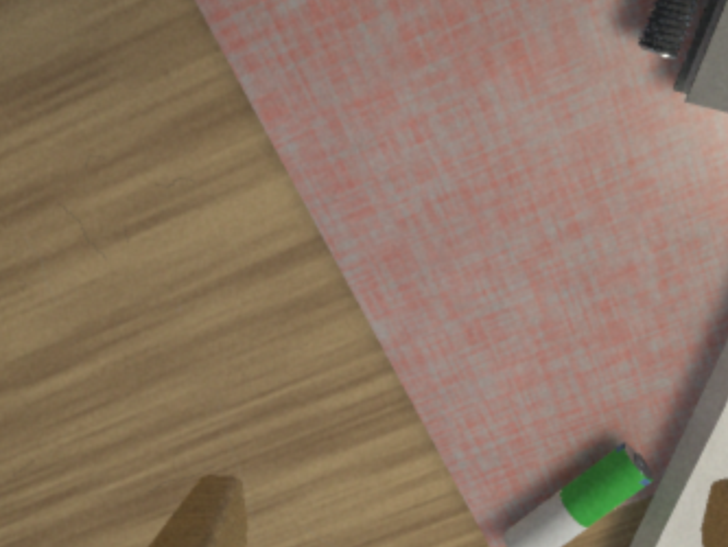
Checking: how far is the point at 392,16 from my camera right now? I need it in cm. Estimated at 20.7 cm.
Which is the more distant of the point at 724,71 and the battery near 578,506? The battery near 578,506 sits farther back.
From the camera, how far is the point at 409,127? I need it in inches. Its depth is about 8.6 in.
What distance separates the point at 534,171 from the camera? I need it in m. 0.224 m.
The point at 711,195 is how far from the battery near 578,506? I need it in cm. Best guess: 10.1 cm.
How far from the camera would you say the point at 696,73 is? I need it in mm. Close to 202 mm.
